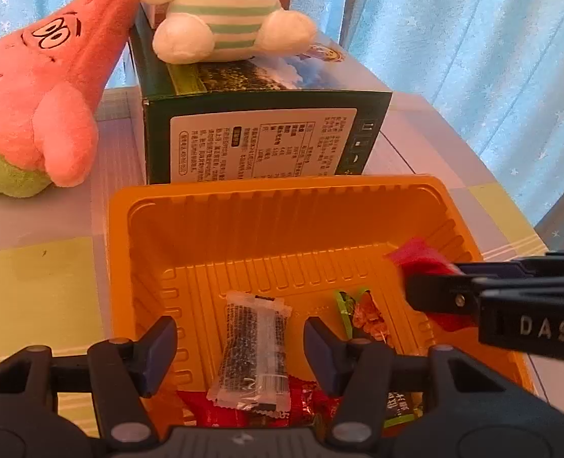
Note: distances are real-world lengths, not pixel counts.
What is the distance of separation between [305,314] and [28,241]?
0.786 ft

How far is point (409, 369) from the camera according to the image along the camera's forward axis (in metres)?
0.092

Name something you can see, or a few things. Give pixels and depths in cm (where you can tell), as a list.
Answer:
- clear packet [252, 353]
- green-orange wrapper [361, 315]: 27.1 cm
- box [262, 141]: 28.4 cm

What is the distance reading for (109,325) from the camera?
24.6cm

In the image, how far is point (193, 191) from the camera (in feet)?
0.800

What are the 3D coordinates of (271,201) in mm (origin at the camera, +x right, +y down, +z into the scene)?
(-8, -20, 266)

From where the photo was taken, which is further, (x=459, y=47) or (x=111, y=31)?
(x=459, y=47)

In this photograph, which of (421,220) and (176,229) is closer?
(176,229)

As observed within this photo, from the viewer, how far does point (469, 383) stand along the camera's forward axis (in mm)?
80

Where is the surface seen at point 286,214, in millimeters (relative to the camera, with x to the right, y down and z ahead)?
(4, -11, 280)

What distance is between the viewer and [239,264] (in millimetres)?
296

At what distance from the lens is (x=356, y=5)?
0.477m

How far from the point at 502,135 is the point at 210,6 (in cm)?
79.3

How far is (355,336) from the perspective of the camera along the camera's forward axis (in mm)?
263

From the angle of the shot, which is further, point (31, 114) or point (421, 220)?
point (421, 220)

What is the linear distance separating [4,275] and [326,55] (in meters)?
0.338

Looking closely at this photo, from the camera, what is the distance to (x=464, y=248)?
28.2 centimetres
